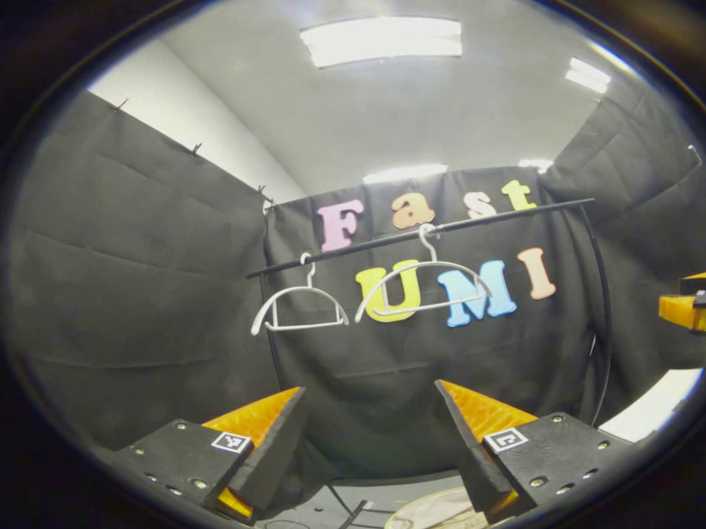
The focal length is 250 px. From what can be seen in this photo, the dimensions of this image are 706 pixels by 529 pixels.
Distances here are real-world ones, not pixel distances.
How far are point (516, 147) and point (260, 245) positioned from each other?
10.490 ft

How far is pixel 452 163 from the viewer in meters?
2.71

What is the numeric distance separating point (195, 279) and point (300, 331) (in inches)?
22.11

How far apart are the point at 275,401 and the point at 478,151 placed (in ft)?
10.87

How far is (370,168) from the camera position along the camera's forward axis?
287.6cm

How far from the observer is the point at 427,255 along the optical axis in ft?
3.80

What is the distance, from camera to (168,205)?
75.2 centimetres

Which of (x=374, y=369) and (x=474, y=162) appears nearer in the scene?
(x=374, y=369)

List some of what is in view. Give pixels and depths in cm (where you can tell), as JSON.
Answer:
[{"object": "hamper", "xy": [413, 510]}, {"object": "black rail", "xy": [413, 234], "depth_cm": 51.6}]

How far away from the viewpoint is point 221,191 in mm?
1162

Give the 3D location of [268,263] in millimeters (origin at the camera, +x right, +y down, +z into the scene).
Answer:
(-506, -8, 1380)

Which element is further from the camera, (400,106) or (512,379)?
(400,106)

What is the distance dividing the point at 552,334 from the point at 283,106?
2.84m

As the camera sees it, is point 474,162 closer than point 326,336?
No

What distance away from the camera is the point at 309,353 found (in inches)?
41.18

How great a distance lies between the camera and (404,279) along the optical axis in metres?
1.11

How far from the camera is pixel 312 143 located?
239.3 cm

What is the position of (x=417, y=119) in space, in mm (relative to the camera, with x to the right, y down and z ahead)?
(664, -1777, 2079)
